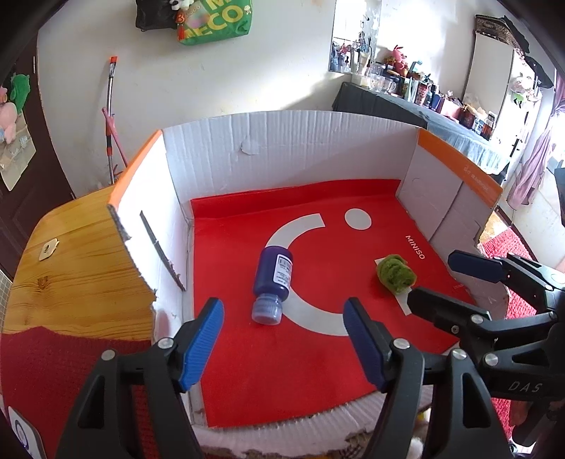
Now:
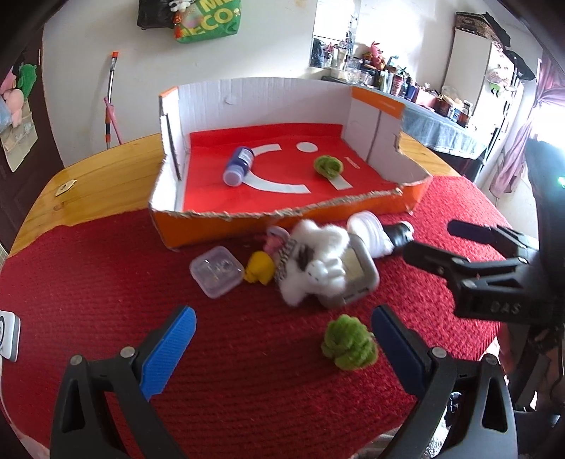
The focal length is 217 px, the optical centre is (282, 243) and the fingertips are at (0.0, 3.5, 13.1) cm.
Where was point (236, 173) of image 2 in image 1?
[270, 310]
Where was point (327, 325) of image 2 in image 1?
out of view
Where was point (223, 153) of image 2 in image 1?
[243, 236]
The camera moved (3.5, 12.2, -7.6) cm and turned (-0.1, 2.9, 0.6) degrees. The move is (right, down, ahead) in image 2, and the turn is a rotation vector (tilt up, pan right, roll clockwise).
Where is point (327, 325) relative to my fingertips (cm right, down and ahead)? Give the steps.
In image 1: out of view, so can't triangulate
Depth ~ 12.9 cm
Right of the camera ~ 2.9 cm
Down from the camera ~ 5.2 cm
From the fingertips = (right, down, depth) - fingertips = (2.9, 5.2, 12.9) - (0.0, 3.5, 13.1) = (2.9, 1.7, -0.2) cm
Would closing now pinch that exact spot? maybe
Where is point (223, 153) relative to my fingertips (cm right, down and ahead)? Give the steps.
In image 1: (243, 236)
Lens distortion: too large to triangulate
Depth ~ 28.2 cm
Right of the camera ~ -8.4 cm
Down from the camera ~ -12.8 cm
From the fingertips = (right, down, depth) - fingertips = (-8.4, -12.8, 28.2) - (0.0, 3.5, 13.1) = (-8.4, -16.3, 15.1) cm
Would closing now pinch that exact spot? no
